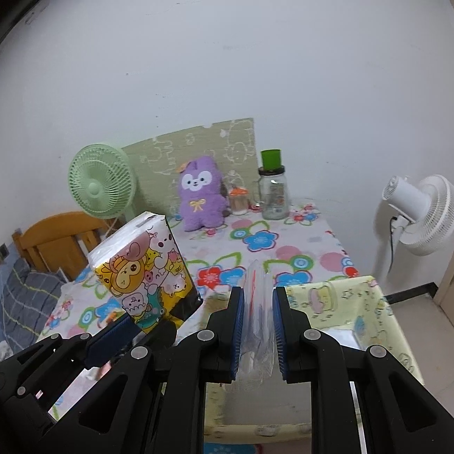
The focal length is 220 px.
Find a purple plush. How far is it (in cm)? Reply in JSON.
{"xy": [201, 207], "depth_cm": 56.6}
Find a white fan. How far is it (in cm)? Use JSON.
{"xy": [428, 207], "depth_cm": 50.8}
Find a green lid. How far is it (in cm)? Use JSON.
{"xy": [271, 158], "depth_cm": 50.8}
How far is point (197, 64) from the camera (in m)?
0.466
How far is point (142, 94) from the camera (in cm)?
49.4
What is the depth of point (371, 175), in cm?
66.6
